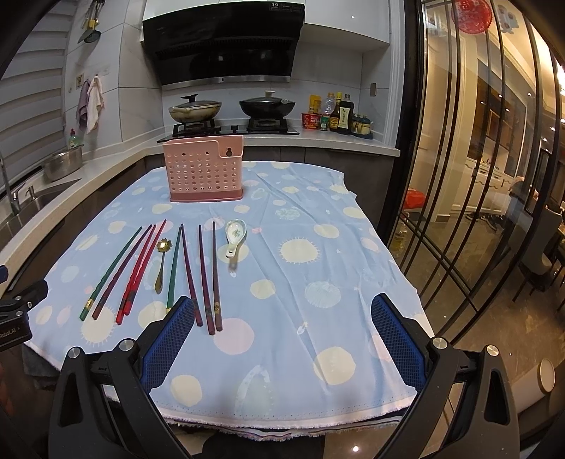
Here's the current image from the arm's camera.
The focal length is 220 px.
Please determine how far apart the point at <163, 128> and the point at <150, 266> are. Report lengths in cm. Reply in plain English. Roughly 143.9 cm in a straight line.
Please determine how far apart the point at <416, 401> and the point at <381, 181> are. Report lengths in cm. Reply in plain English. Roughly 124.9 cm in a straight line.
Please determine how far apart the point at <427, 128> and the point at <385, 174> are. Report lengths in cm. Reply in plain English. Roughly 37.5 cm in a straight line.
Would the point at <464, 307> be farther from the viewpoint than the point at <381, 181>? No
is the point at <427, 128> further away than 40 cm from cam Yes
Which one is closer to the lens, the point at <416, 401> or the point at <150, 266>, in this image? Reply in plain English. The point at <416, 401>, I think.
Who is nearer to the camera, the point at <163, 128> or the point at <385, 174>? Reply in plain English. It looks like the point at <385, 174> is nearer.
